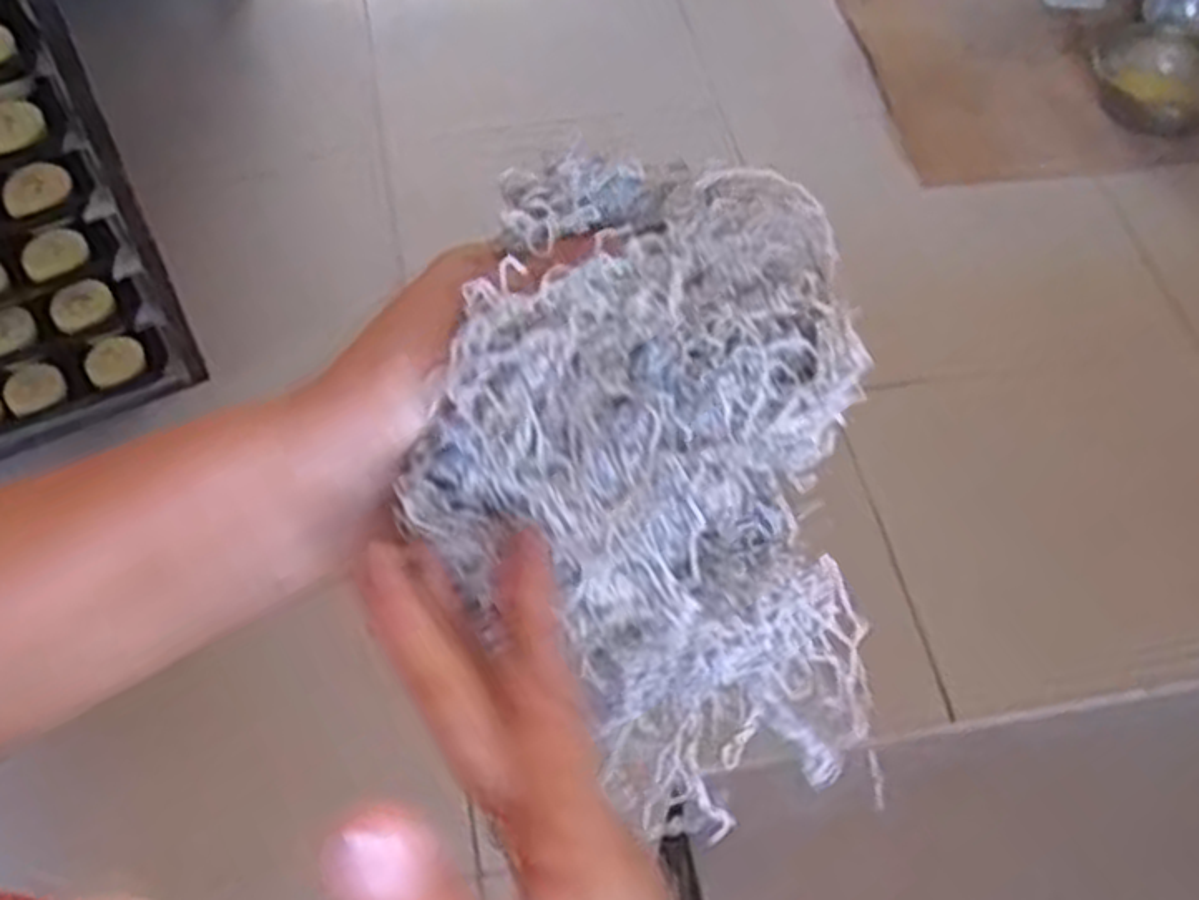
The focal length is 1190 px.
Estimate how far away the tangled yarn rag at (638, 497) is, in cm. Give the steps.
Opposite edges: (646, 164), (646, 839)
Actual size ≈ 21.4 cm
Size in pixels = 839 − 164 = 675 px
Distance from the camera = focal length × actual size / size in pixels = 1190 × 21.4 / 675 = 37.7 cm
